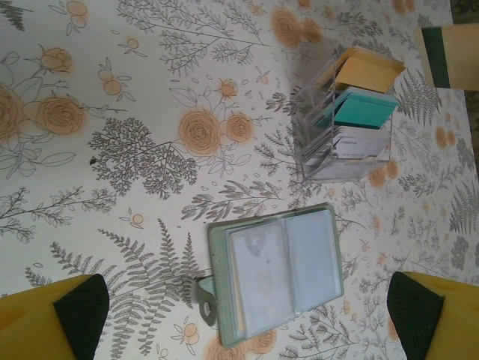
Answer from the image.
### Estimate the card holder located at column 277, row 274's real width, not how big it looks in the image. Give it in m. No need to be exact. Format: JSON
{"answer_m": 0.10}

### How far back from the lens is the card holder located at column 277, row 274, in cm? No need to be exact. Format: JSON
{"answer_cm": 28}

